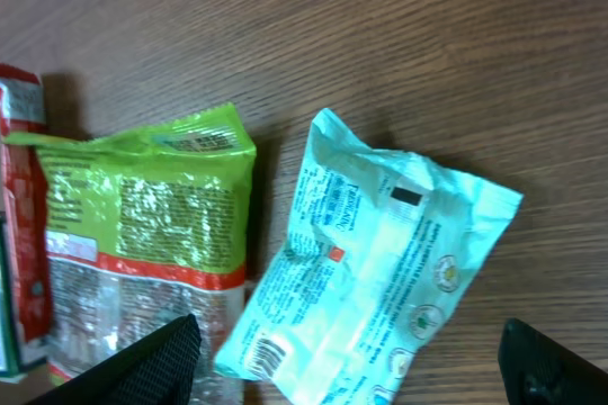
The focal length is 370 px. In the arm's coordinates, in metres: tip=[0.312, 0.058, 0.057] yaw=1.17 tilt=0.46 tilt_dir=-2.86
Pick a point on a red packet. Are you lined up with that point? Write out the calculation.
Red packet: at (16, 83)
Spot straight below the gripper: (376, 296)
Offset right in the image ≈ -0.212 m
Offset up in the image ≈ 0.090 m
Image right, in the arm's axes = (cos(yaw), sin(yaw)) = (cos(1.17), sin(1.17)) = (0.390, 0.921)
Image up, in the arm's axes = (-sin(yaw), cos(yaw)) = (-0.921, 0.390)
Move = offset right * image right + offset up * image up = -0.212 * (0.390, 0.921) + 0.090 * (-0.921, 0.390) = (-0.166, -0.160) m
Target = tip + move = (0.312, 0.058) + (-0.166, -0.160) = (0.146, -0.102) m
Length of the move = sqrt((-0.166)^2 + (-0.160)^2) = 0.231 m
Lined up (within 0.02 m)? 0.231 >= 0.02, so no
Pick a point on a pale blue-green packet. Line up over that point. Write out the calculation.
Pale blue-green packet: at (401, 219)
Spot straight below the gripper: (376, 296)
Offset right in the image ≈ 0.007 m
Offset up in the image ≈ 0.027 m
Image right, in the arm's axes = (cos(yaw), sin(yaw)) = (cos(1.17), sin(1.17)) = (0.390, 0.921)
Image up, in the arm's axes = (-sin(yaw), cos(yaw)) = (-0.921, 0.390)
Move = offset right * image right + offset up * image up = 0.007 * (0.390, 0.921) + 0.027 * (-0.921, 0.390) = (-0.022, 0.017) m
Target = tip + move = (0.312, 0.058) + (-0.022, 0.017) = (0.290, 0.075) m
Length of the move = sqrt((-0.022)^2 + 0.017^2) = 0.028 m
Lined up already (within 0.02 m)? 0.028 >= 0.02, so no
